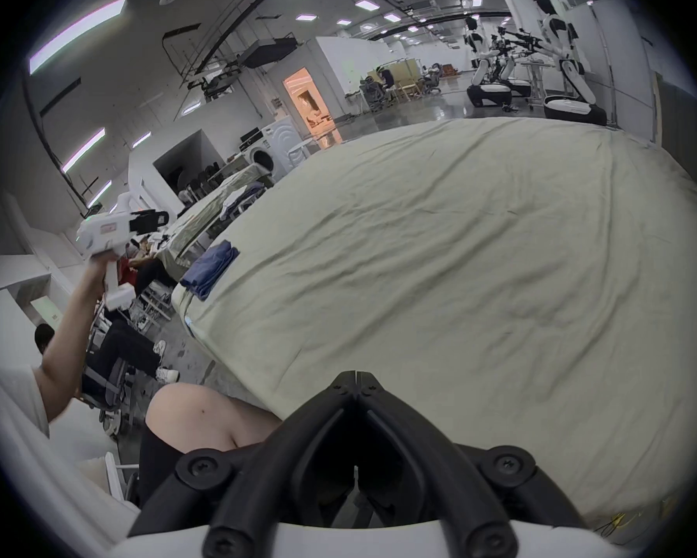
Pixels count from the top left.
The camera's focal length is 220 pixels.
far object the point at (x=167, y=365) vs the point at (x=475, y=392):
the point at (x=167, y=365)
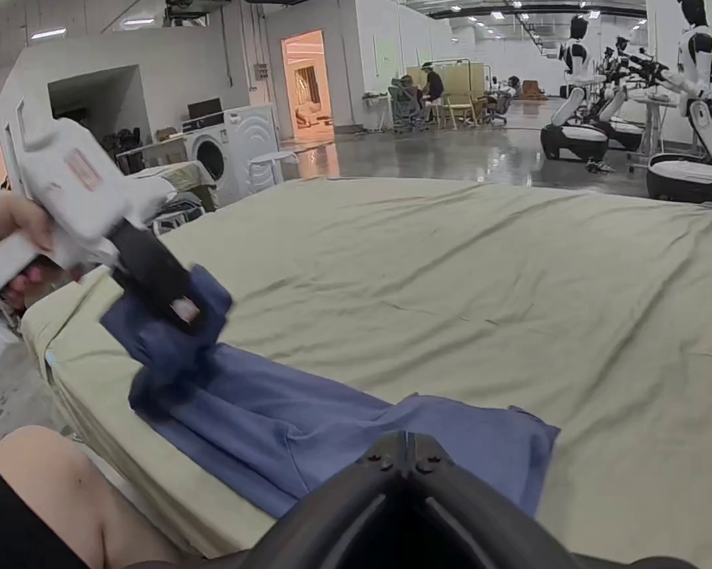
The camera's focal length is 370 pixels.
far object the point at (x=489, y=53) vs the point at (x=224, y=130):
the point at (x=489, y=53)
